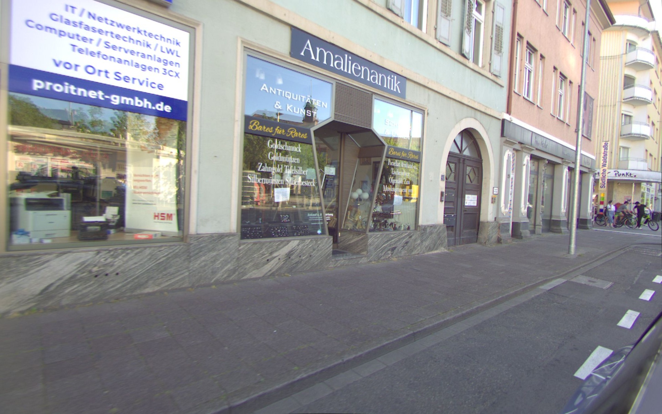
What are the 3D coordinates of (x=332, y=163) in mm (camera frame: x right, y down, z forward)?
(119, -827, 7337)

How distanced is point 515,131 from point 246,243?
32.6ft

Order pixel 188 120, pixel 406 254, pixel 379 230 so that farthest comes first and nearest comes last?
pixel 406 254
pixel 379 230
pixel 188 120

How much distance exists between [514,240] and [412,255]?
17.6 feet

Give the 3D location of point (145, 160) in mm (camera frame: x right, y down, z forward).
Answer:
(-2447, -553, 4632)

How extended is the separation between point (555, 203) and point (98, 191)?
17.2m

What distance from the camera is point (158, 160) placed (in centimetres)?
462

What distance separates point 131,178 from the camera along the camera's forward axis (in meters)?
4.71

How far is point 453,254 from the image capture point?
8.19m

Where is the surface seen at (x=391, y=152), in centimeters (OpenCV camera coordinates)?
(137, -103, 722)

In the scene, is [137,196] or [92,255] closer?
[92,255]

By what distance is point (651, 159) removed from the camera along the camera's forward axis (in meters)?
30.6

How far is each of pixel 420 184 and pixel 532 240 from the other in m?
5.85

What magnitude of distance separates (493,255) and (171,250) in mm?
7320

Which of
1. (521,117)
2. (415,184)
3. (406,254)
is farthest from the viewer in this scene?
(521,117)

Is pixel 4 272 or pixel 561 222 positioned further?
pixel 561 222

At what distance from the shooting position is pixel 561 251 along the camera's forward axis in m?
9.47

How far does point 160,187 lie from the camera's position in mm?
4630

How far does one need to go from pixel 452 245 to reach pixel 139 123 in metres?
7.86

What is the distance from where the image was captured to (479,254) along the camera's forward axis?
8346 millimetres

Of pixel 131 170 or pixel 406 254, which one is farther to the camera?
pixel 406 254

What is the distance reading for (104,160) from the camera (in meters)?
3.87

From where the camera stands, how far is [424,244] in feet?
26.6
